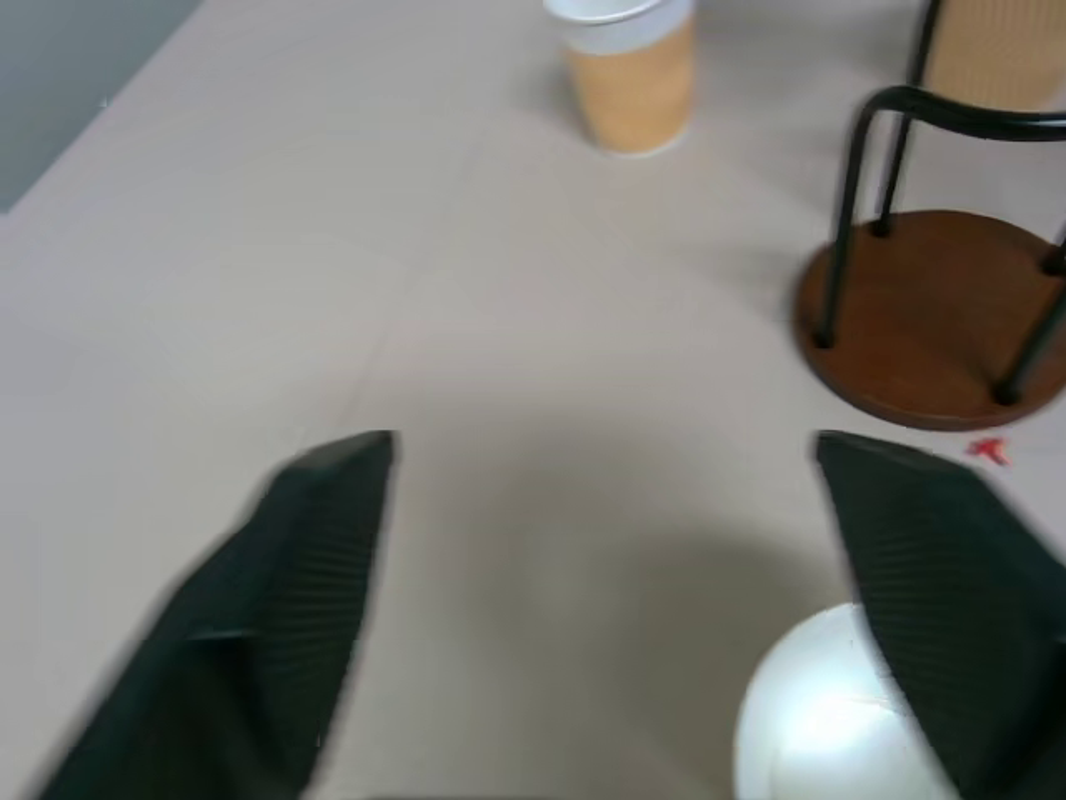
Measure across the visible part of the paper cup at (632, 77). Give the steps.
Physical size ~ 5.9 cm
Edge pixels: (573, 77), (692, 77)
Size in the image = 692 - 573 = 119 px
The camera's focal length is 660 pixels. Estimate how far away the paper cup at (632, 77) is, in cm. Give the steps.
Distance = focal length * physical size / size in the image = 660 * 5.9 / 119 = 32.7 cm
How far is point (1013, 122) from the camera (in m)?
0.15
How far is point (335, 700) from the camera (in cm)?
7.8
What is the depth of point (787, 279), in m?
0.29
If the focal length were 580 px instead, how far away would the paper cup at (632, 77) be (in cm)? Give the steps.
Distance = focal length * physical size / size in the image = 580 * 5.9 / 119 = 28.8 cm
